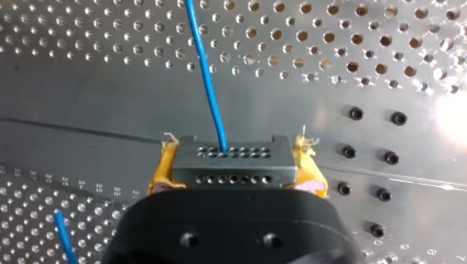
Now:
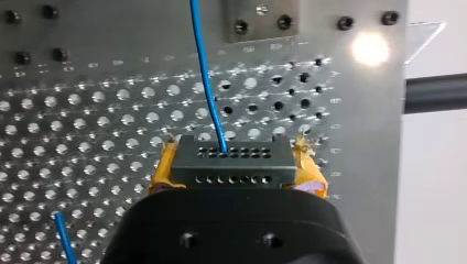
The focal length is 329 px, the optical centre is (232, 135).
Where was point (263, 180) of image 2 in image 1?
moved
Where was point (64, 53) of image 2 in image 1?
[382, 229]
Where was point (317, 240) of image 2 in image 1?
on the gripper
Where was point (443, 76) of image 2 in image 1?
out of view
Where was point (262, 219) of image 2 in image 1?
on the gripper
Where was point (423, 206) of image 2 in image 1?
out of view
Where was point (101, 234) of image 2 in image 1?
out of view
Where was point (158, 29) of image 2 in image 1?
out of view
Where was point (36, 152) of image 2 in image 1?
out of view
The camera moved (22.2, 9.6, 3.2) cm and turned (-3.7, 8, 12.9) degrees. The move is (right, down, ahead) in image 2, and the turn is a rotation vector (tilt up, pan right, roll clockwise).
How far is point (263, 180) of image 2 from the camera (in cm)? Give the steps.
Same point in image 1: it moved, so can't triangulate
Estimated depth ≈ 11.8 cm
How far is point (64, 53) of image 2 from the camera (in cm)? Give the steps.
Same point in image 1: (382, 229)
Lens distortion: small
Without the rotation = (382, 229) rotated by (3.7, -8, -12.9) degrees = (342, 174)
Shift in x = 342 − 64 = 278 px
Pixels from centre = 342 − 232 = 110 px
Depth = (focal length × move right − pixels from centre × move ahead) / shift = (329 × 22.2 − 110 × 3.2) / 278 = (7303.8 − 352) / 278 = 6951.8 / 278 = 25.0 cm
